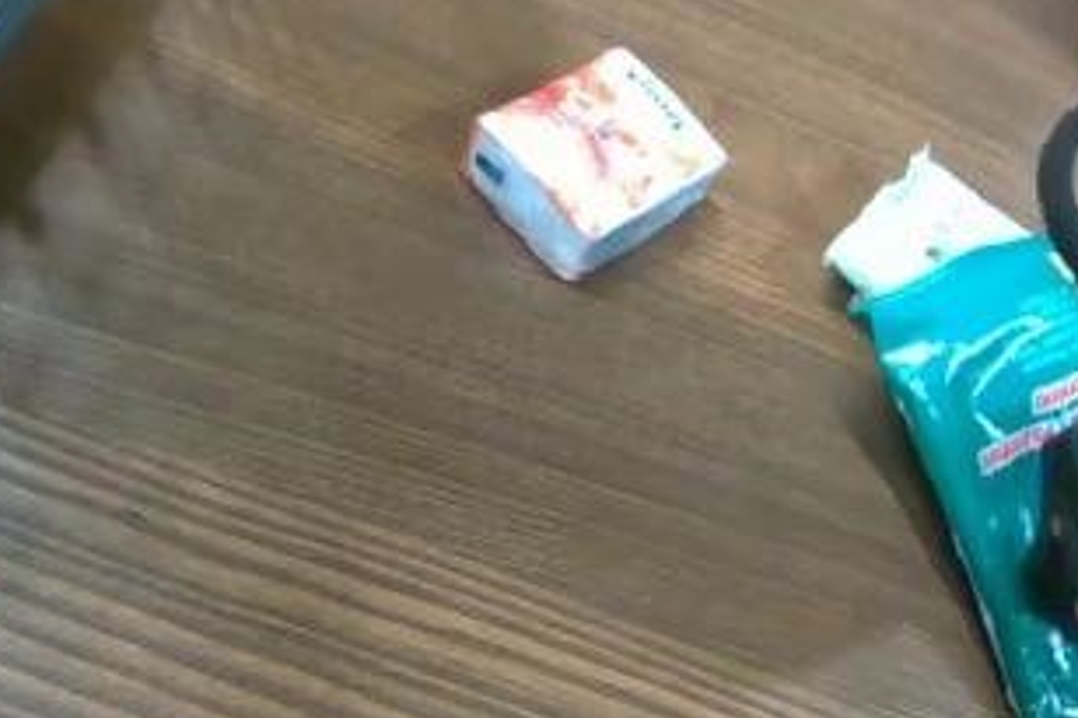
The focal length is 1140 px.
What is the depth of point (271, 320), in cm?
31.4
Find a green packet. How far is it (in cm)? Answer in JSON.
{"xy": [1006, 362], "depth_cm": 35.9}
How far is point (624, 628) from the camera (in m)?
0.310
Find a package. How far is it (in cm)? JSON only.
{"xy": [593, 159], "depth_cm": 35.2}
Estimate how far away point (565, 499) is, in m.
0.322
